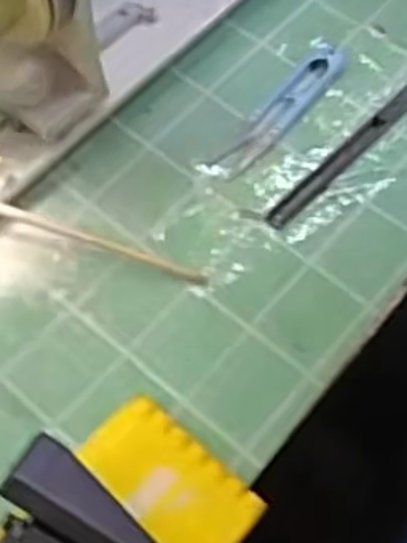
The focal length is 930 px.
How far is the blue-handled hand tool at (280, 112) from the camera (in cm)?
53.0
